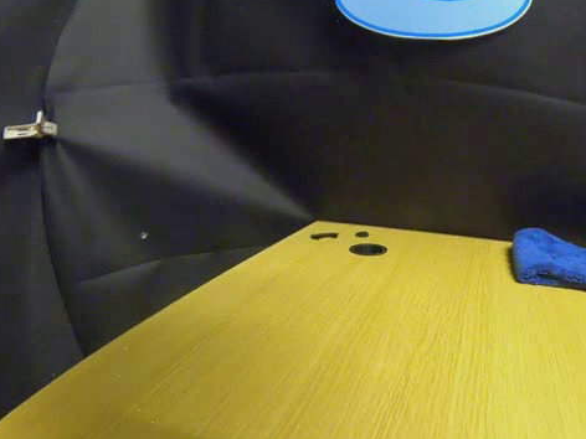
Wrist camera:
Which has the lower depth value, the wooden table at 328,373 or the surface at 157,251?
the wooden table at 328,373
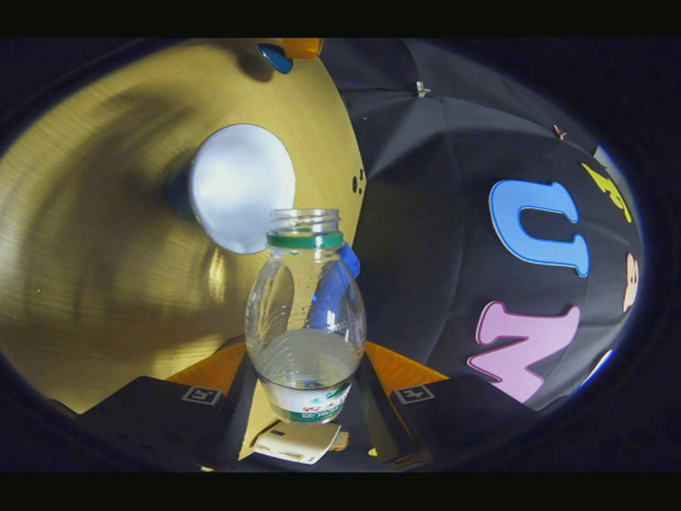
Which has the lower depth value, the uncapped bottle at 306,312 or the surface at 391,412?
the surface at 391,412
